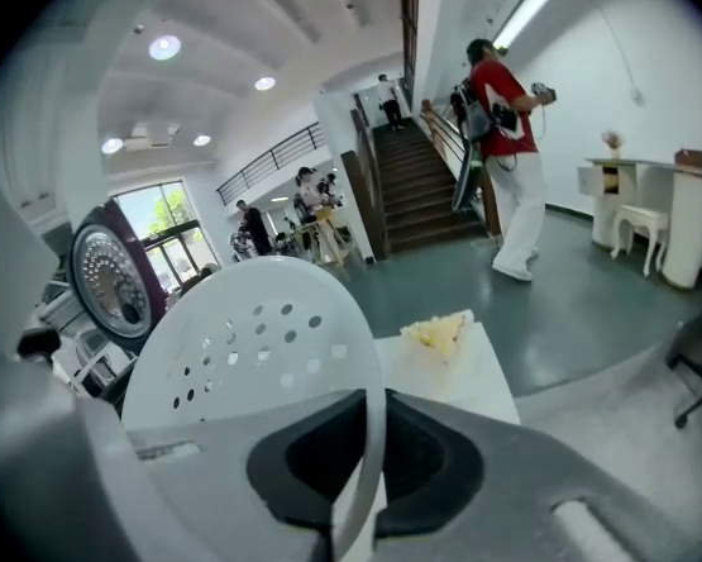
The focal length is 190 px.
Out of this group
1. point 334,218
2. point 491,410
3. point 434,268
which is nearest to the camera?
point 491,410

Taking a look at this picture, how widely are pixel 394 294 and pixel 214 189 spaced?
23.518ft

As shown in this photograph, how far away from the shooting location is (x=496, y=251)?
1484 millimetres

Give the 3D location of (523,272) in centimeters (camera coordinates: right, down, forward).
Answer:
(116.6, -7.4, 100.2)

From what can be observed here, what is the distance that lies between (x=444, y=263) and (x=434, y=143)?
2.680m

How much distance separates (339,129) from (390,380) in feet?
8.568

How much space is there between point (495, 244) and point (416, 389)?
1.969 m

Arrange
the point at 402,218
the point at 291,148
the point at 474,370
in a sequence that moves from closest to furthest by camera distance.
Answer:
1. the point at 474,370
2. the point at 402,218
3. the point at 291,148

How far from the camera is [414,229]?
2.286 meters

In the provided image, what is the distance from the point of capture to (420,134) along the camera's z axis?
340.3 centimetres

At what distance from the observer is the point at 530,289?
961 mm

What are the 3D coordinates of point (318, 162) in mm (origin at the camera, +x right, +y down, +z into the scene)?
(-982, -3360, 4988)

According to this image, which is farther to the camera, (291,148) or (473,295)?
(291,148)

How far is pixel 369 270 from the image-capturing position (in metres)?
2.211

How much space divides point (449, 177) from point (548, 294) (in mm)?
2308

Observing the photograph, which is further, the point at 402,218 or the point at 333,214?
the point at 402,218

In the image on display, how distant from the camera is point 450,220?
2114 mm

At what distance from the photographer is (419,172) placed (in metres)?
2.778

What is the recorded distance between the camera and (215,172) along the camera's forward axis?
532.1cm

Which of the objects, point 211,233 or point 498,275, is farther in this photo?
point 211,233

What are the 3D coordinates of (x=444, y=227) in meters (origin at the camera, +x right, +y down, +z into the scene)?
(1.121, -0.668, 2.108)

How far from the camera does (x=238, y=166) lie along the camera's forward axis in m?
5.202

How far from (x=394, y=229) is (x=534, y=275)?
67.13 inches
